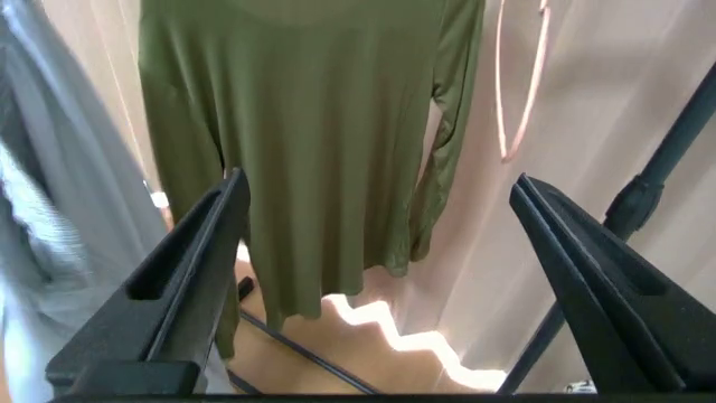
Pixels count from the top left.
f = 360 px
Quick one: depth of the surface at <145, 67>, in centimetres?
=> 39.7 centimetres
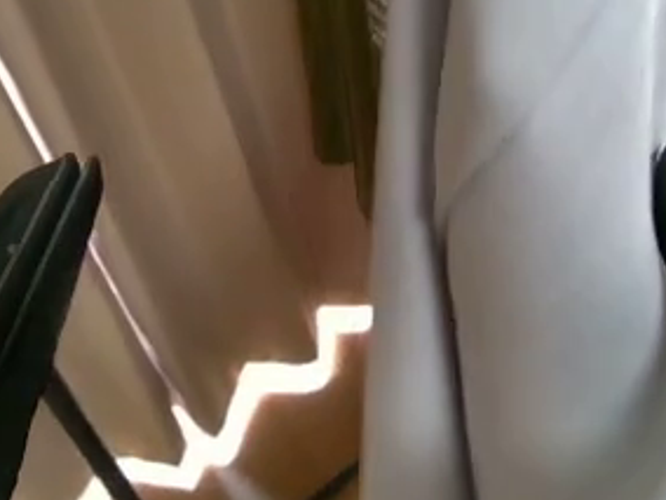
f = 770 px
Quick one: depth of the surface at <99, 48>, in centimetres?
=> 68.6 centimetres
